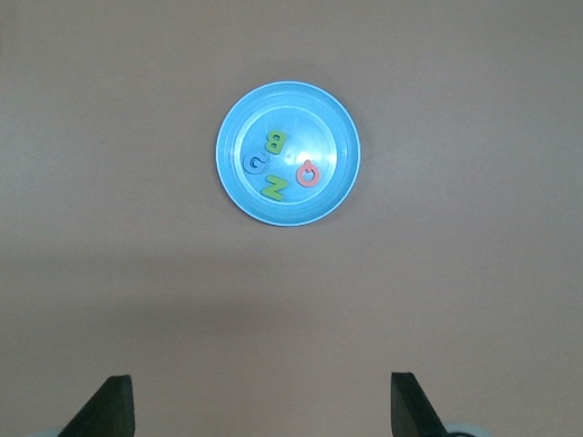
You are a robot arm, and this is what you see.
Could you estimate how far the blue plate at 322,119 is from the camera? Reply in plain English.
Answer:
Measured from the camera, the blue plate at 322,119 is 0.613 m away.
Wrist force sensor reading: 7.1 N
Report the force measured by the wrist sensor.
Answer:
The wrist sensor measures a force of 7.1 N.
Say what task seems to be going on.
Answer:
Picking or placing toy letters
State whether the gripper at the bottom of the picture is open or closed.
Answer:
The gripper is open.
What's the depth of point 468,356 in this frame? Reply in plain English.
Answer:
Looking through the camera, point 468,356 is about 0.634 m away.
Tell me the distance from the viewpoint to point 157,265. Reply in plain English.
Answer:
The distance from the camera to point 157,265 is 0.634 m.
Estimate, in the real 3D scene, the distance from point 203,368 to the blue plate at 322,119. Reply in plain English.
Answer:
The segment joining point 203,368 and the blue plate at 322,119 has a length of 0.400 m.
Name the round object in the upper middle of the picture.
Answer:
A blue plate
